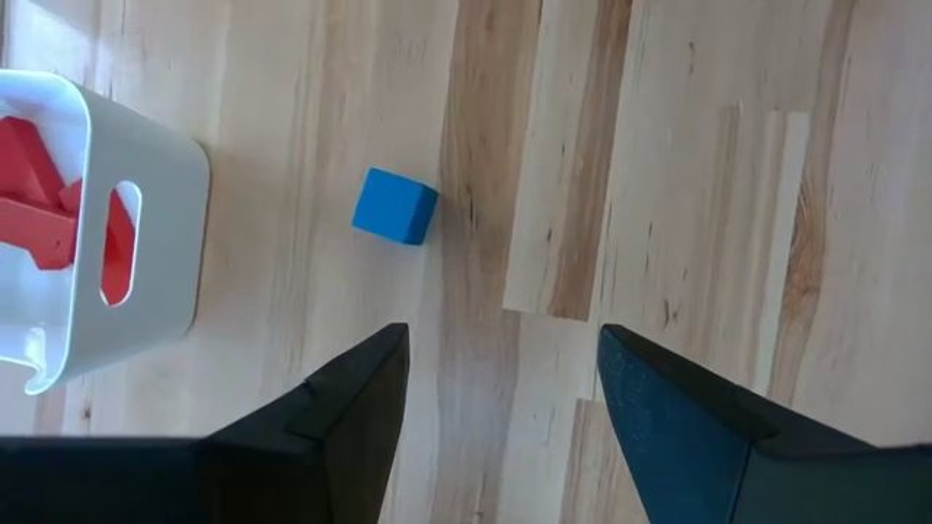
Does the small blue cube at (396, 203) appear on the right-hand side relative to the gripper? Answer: no
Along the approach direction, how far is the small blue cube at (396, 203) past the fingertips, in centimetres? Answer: Projected onto the approach axis, the distance from the fingertips to the small blue cube at (396, 203) comes to 12.7 centimetres.
